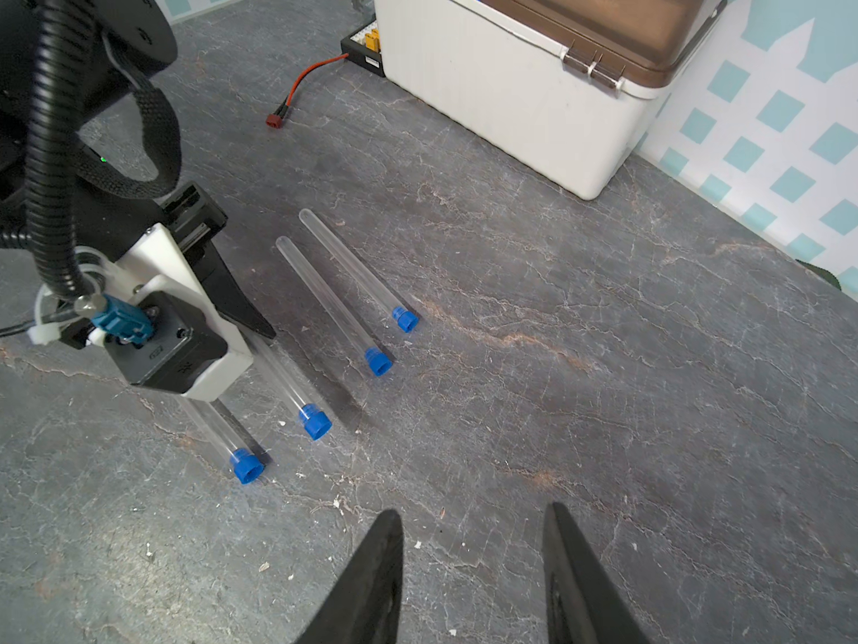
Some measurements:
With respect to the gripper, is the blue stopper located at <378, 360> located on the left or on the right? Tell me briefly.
Left for the blue stopper located at <378, 360>.

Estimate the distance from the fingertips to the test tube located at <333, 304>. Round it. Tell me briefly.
approx 27 centimeters

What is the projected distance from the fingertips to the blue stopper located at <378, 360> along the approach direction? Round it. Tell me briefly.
Around 20 centimeters forward.

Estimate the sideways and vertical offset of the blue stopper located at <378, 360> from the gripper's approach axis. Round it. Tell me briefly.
It's 8 centimeters left and 7 centimeters down.

